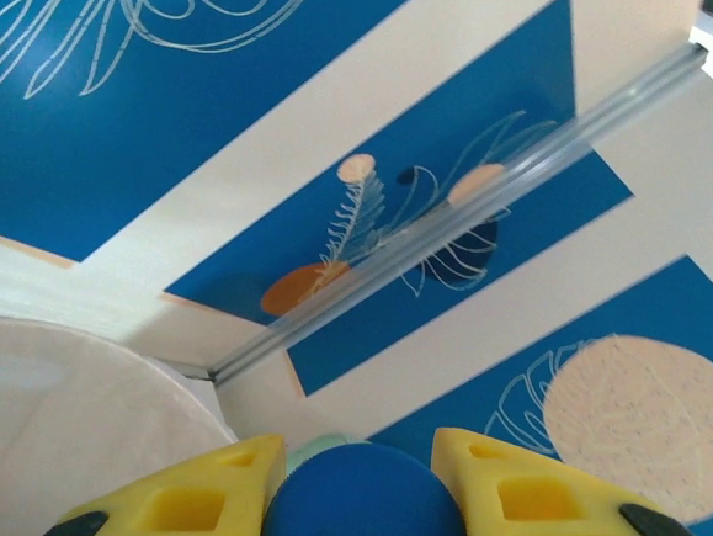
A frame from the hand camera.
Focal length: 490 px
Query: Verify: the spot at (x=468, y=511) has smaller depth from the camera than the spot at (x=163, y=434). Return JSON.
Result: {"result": true}
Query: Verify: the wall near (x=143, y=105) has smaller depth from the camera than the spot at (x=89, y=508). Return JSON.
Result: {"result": false}
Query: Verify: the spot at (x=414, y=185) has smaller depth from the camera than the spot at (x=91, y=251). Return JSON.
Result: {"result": false}
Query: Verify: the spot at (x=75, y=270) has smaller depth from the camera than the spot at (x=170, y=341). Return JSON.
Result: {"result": true}
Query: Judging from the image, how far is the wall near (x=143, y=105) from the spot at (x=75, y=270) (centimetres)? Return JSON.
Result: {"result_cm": 23.5}
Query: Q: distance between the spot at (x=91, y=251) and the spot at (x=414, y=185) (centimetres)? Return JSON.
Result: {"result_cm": 43.1}
